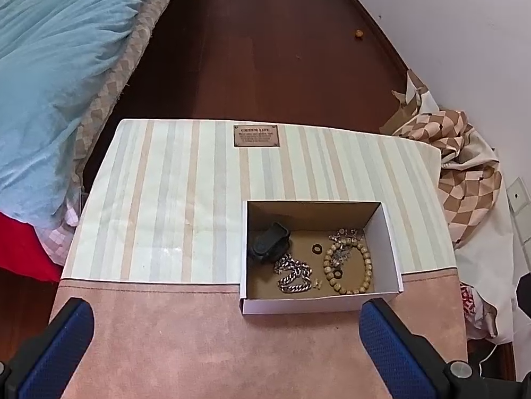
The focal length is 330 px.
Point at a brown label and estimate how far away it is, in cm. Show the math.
Position in the image: (247, 135)
Edge pixels: (233, 136), (278, 135)
Apparent size = √((278 - 233)² + (136 - 135)²) = 45 px
Physical size ≈ 7.5 cm
Distance = focal length × physical size / apparent size = 330 × 7.5 / 45 = 55.0 cm
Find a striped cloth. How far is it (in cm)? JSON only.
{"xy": [161, 217], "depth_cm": 45.8}
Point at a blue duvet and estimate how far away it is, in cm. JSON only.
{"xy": [31, 25], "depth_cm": 60.7}
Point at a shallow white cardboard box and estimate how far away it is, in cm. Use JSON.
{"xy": [388, 284], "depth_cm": 34.2}
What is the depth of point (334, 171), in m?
0.492
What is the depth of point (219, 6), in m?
1.799
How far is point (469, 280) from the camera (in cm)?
62.8
